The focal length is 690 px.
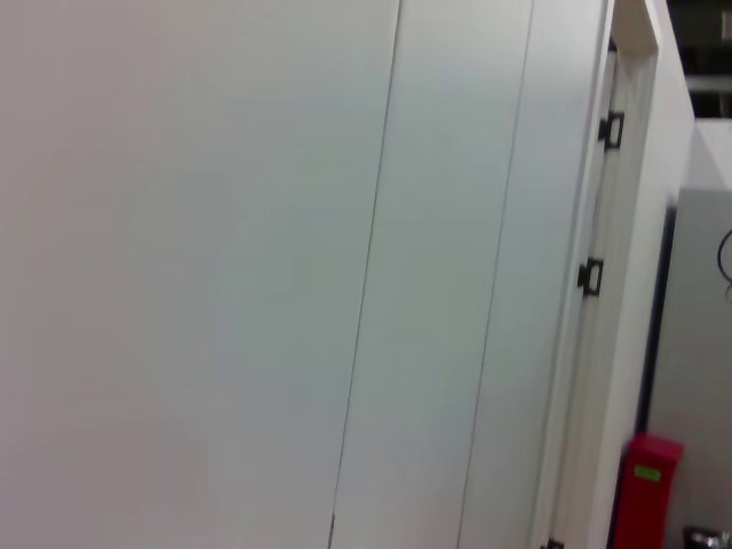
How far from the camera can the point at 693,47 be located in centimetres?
585.7

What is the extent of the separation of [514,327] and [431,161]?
1.454ft

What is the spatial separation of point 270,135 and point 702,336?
10.175 feet

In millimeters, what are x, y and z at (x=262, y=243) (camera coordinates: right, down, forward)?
(-70, -25, 510)

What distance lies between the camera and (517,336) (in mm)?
1137

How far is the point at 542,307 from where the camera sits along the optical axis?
1.26m

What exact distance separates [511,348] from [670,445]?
2.60 metres

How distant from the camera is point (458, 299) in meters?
0.88

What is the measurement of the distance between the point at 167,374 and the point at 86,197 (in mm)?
126

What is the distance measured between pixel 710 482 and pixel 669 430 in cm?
27.7

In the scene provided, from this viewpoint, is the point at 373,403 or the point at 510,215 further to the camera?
the point at 510,215

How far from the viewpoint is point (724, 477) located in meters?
3.14

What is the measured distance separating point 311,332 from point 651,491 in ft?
10.31

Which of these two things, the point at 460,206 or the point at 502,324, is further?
the point at 502,324

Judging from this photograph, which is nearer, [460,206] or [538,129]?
[460,206]

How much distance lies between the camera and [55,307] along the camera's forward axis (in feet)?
1.21

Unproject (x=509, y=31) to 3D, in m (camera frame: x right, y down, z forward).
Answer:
(0.200, -0.326, 0.930)

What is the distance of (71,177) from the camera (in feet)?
1.21

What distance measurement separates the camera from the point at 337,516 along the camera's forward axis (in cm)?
66.1

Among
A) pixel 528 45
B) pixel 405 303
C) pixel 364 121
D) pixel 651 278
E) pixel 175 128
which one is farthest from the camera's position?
pixel 651 278

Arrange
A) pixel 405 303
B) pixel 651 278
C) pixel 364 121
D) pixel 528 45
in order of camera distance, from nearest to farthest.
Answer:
pixel 364 121, pixel 405 303, pixel 528 45, pixel 651 278

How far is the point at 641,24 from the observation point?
2.03 m

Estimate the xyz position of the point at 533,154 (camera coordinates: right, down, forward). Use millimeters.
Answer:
(275, -193, 1098)
